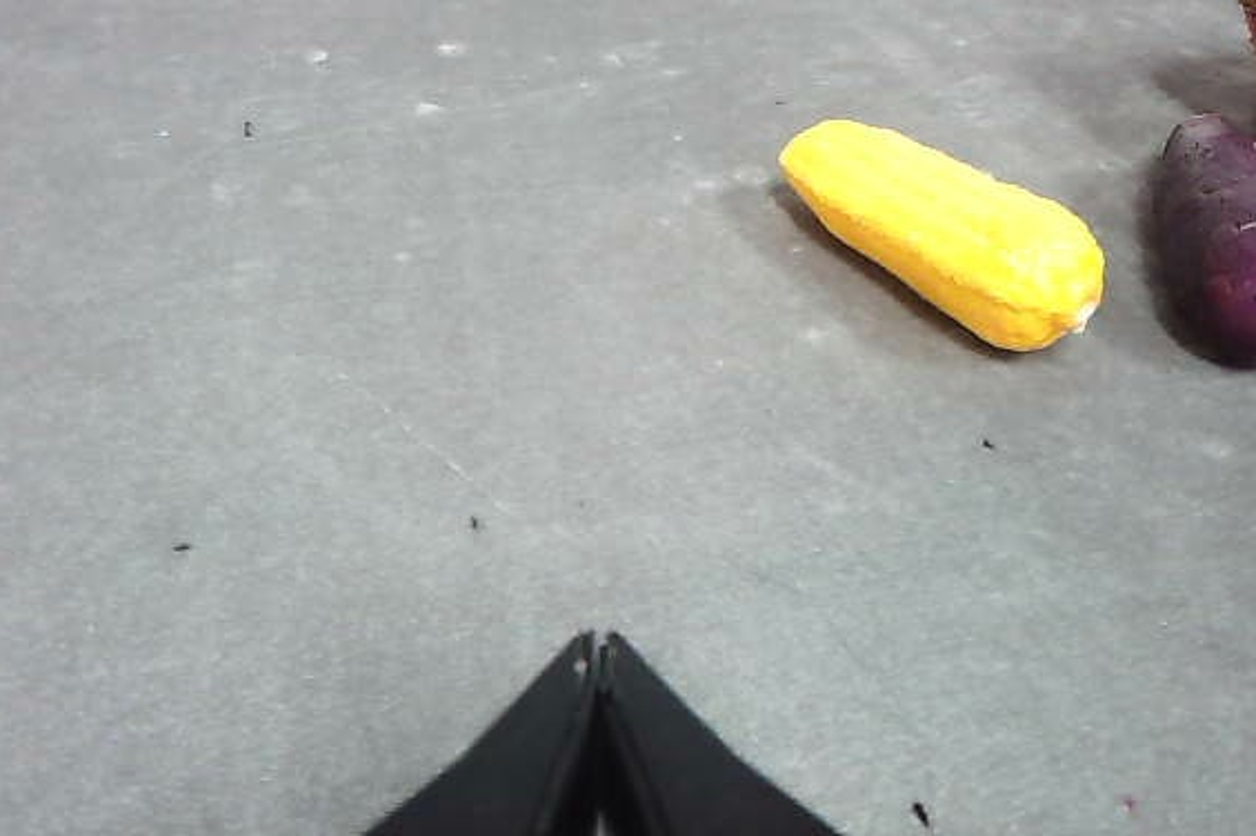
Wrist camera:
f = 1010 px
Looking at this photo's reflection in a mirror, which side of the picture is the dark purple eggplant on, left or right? left
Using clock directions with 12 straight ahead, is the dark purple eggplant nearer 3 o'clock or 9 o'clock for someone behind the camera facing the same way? 3 o'clock
